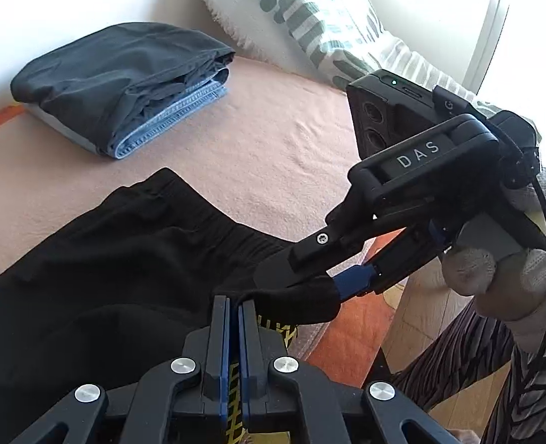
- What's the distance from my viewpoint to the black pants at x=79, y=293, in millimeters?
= 182
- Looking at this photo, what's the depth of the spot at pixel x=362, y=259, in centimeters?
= 27
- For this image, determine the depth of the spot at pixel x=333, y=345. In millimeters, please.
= 212
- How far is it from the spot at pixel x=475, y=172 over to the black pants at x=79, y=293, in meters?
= 0.25
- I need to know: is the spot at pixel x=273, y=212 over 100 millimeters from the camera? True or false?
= true
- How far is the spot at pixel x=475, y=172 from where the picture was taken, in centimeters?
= 12
